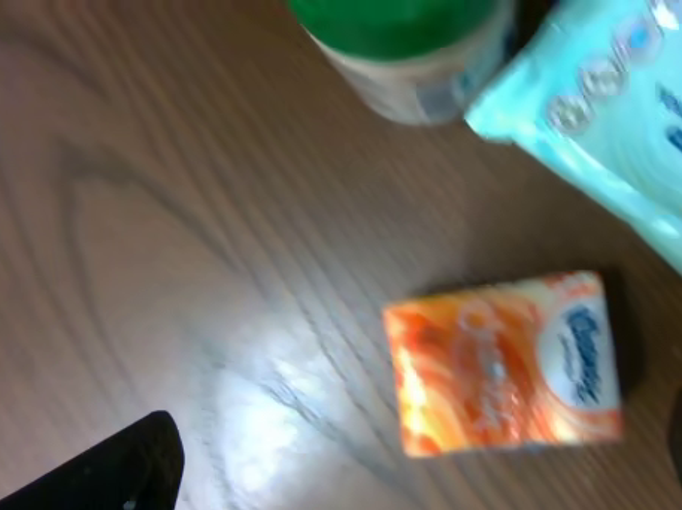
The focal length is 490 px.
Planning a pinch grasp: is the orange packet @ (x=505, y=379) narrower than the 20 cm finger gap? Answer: yes
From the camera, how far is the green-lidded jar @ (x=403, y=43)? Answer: 12 cm
